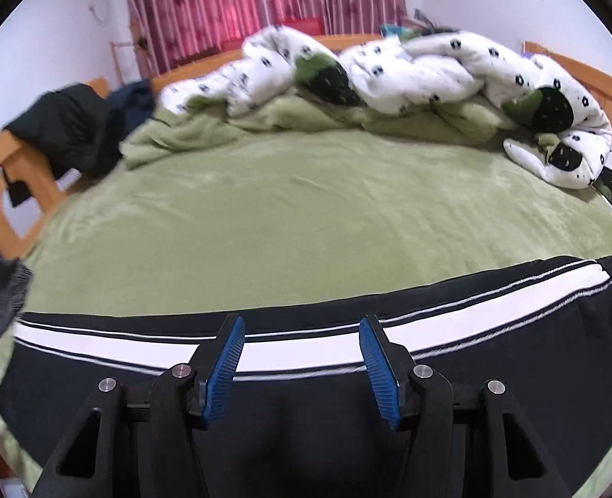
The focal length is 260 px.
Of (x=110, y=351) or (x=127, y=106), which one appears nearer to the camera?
(x=110, y=351)

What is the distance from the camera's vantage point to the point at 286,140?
0.598 meters

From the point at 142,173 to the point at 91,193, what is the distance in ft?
0.798

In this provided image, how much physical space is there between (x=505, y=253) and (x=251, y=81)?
649 mm

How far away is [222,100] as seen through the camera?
60.5 cm

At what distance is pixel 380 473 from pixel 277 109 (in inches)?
27.86

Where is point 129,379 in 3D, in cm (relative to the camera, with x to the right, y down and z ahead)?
(-18.0, 13.2, 19.8)

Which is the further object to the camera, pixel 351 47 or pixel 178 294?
pixel 351 47

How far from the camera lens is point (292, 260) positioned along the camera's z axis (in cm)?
31.4

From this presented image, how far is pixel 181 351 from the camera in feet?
0.725

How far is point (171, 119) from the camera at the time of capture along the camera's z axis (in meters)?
0.632

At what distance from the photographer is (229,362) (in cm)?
9.1

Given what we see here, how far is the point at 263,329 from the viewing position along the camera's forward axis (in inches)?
9.20

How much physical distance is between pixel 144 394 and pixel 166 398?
14mm

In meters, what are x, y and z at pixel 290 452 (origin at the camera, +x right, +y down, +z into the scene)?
(-0.011, 0.153, 0.155)

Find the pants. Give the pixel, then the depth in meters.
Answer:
[509,367], 0.159 meters

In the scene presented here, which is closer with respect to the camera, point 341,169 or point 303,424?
point 303,424

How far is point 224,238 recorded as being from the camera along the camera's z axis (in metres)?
0.363
